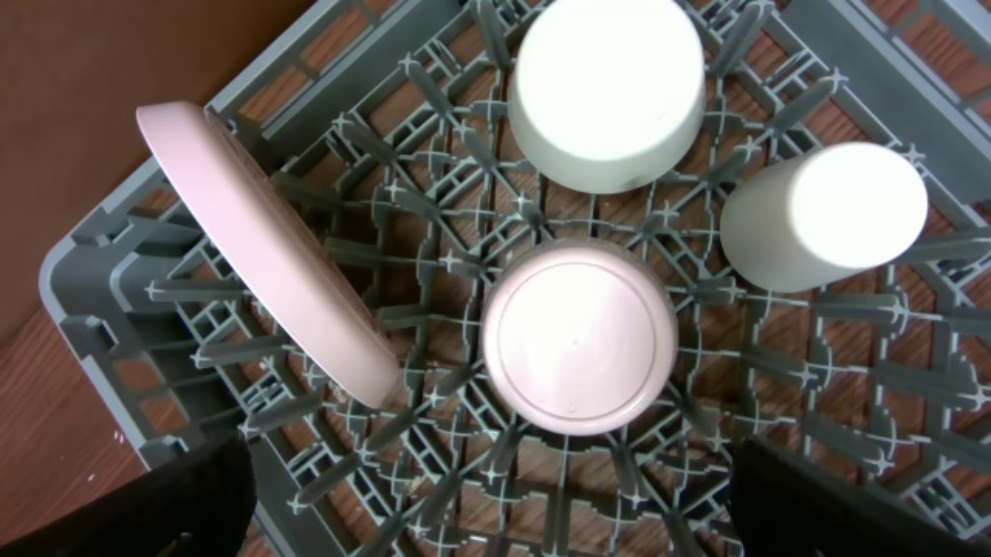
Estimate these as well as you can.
Prompt: If you use the plate near (265, 254) as a reference, is the rack near (107, 310) on the left or the right in the photo?
Response: left

Prompt: Does the gripper have to shift right to be in line with the white bowl near (603, 85), which stays put? Yes or no?
Response: yes

Prompt: Distance check: which is farther from the gripper's fingertips, the pink bowl near (581, 341) or the cup?
Response: cup

Prompt: For the gripper to back away from the white bowl near (603, 85), is the correct image-space direction up or down?
Response: down

